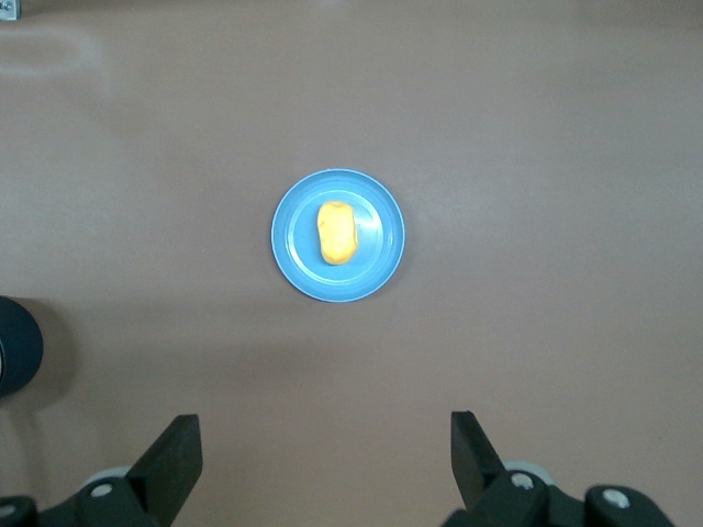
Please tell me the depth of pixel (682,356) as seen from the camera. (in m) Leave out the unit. 0.668
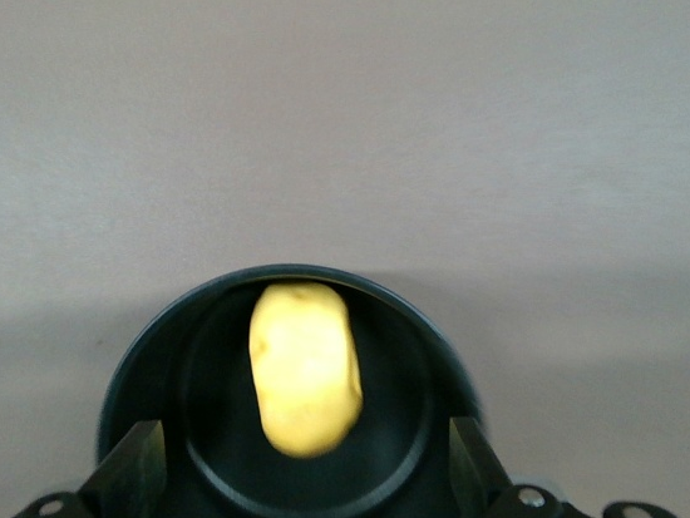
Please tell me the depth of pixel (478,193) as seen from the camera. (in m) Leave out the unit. 0.294
